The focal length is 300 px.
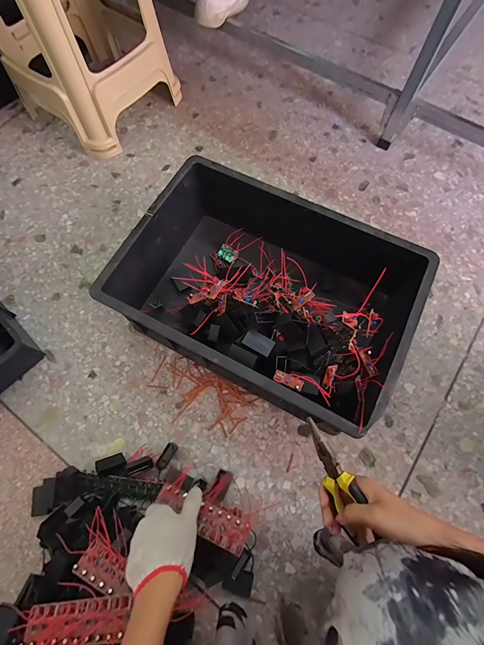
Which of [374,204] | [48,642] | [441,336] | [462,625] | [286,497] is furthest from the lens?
[374,204]

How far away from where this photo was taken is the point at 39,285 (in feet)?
2.37

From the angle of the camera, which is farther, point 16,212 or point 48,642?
point 16,212

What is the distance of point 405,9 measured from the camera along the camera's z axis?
1081mm

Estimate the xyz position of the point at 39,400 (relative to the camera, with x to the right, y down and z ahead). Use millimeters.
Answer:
(-421, 162, 626)

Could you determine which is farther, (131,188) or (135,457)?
(131,188)

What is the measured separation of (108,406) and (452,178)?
41.03 inches

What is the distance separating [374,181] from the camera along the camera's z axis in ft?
2.69

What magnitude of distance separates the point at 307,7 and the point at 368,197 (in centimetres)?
87.9

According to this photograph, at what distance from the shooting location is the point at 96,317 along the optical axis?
0.69 meters

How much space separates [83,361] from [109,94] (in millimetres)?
671

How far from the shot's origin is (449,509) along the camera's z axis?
21.72 inches

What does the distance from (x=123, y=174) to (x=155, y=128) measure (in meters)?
0.19

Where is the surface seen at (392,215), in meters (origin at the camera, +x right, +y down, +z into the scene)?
(0.389, -0.276, 0.779)

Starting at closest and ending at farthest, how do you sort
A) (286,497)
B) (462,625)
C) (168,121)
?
(462,625)
(286,497)
(168,121)

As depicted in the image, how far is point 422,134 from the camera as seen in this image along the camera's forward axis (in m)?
0.88

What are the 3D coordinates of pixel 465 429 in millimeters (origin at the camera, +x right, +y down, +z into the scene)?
(444, 212, 598)

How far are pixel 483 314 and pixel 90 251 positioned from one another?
0.94m

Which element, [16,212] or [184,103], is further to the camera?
[184,103]

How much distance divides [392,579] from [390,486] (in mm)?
430

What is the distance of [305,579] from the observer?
0.52 meters

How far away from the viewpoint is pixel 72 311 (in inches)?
27.48

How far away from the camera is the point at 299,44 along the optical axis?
3.377 ft
